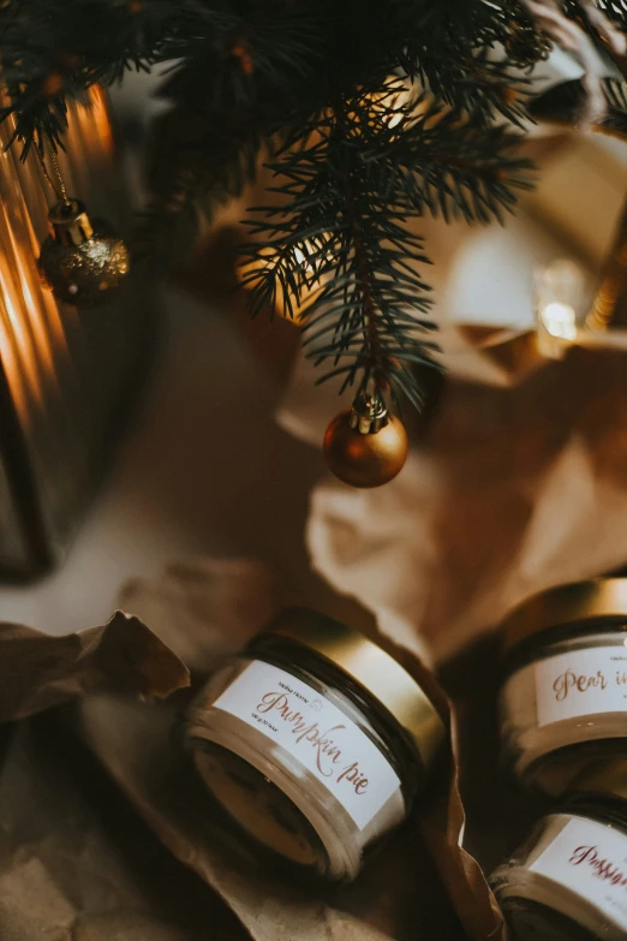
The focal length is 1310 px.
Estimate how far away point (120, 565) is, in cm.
44.3
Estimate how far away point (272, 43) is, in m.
0.322
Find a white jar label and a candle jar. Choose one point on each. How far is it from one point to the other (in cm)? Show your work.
White jar label: at (312, 737), depth ≈ 38.0 cm
Candle jar: at (314, 744), depth ≈ 37.9 cm
Offset across the image ≈ 0.2 cm
Depth offset = 38.0 − 37.9 = 0.1 cm
Total distance = √(offset across the image² + depth offset²) = √(0.2² + 0.1²) = 0.2 cm
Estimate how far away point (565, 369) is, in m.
0.430
